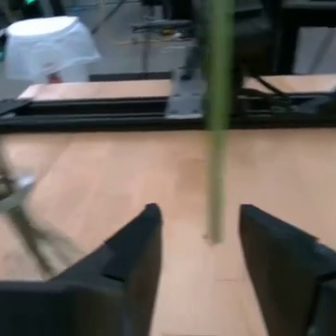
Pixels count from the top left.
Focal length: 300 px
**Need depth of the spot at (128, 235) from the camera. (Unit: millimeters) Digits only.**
79

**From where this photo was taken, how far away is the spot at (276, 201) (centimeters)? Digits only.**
32.0

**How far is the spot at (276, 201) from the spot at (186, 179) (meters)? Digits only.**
0.103

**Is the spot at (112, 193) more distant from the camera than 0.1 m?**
Yes

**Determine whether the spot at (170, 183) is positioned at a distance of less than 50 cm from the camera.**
Yes

